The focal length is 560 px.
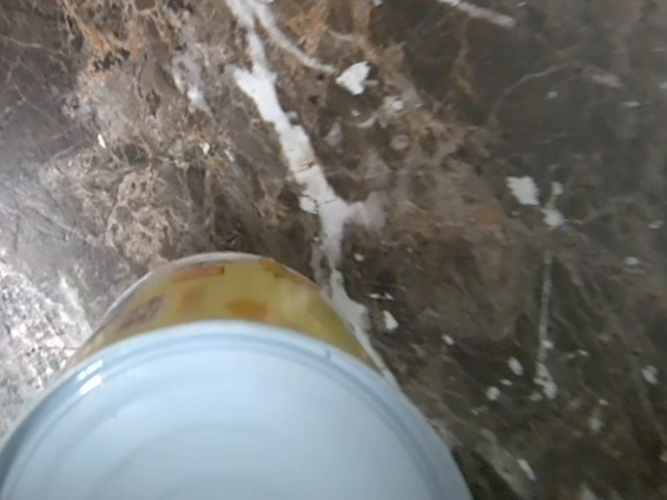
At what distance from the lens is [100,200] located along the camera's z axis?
6.22 inches

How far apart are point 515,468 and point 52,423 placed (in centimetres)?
16.3

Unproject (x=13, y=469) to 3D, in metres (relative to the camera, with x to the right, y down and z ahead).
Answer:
(-0.040, 0.026, 0.067)

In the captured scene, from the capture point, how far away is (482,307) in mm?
190

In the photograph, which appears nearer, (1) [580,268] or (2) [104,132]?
(2) [104,132]

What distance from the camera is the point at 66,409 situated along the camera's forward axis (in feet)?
0.222

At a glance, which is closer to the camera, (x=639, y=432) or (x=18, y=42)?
(x=18, y=42)

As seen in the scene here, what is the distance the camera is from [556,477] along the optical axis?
0.201 metres

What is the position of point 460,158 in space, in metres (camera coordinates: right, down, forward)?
(0.038, -0.028, 0.184)

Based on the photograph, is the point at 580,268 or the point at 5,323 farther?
the point at 580,268

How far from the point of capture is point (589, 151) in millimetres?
194

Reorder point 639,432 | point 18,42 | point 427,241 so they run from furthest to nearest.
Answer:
point 639,432, point 427,241, point 18,42

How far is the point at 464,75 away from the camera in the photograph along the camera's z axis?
0.181 metres

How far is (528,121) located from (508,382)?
3.03 inches

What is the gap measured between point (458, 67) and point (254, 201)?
76mm

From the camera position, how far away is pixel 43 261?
6.13 inches

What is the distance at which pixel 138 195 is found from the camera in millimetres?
160

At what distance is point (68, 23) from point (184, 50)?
36 mm

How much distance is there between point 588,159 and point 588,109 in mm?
15

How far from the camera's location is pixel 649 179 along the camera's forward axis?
7.84 inches

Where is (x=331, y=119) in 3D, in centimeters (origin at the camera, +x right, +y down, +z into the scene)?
(-0.1, -3.8, 17.3)

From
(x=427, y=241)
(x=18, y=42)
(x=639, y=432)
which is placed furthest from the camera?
(x=639, y=432)
